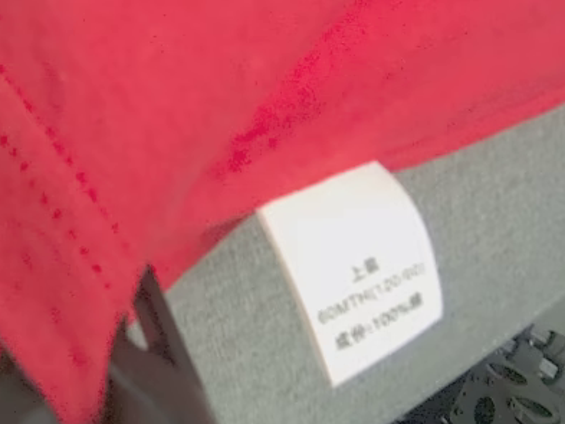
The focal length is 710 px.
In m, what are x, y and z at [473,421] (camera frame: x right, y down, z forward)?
(0.155, 0.177, 0.644)

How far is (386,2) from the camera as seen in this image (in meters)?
0.179

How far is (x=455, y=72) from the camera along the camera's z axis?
7.60 inches

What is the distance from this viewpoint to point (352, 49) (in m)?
0.168

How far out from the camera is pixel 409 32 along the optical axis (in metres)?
0.181

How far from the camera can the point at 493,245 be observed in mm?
272

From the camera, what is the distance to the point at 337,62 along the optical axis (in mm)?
165

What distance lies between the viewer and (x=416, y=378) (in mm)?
254

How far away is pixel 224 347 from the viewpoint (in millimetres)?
190
